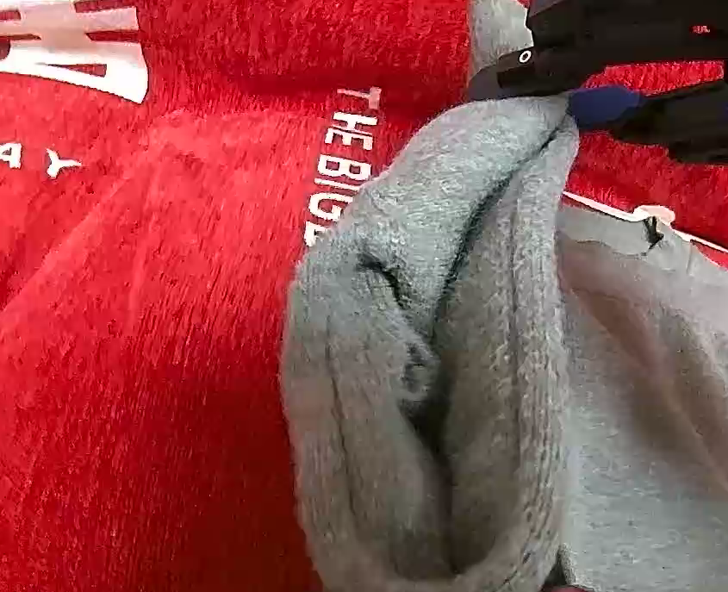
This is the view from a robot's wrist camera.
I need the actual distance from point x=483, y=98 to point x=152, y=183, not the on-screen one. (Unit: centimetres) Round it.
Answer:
around 19 cm
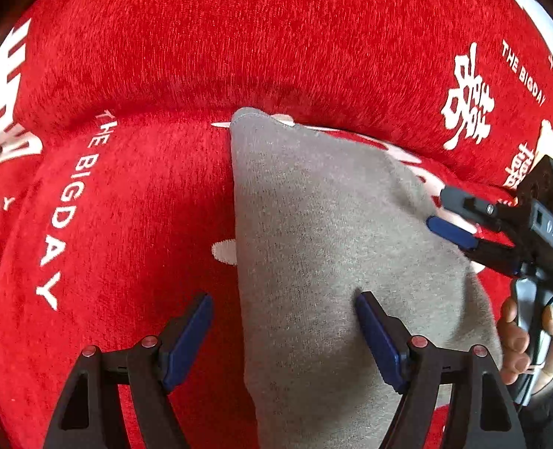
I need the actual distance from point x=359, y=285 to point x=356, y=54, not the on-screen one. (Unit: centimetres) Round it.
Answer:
around 24 cm
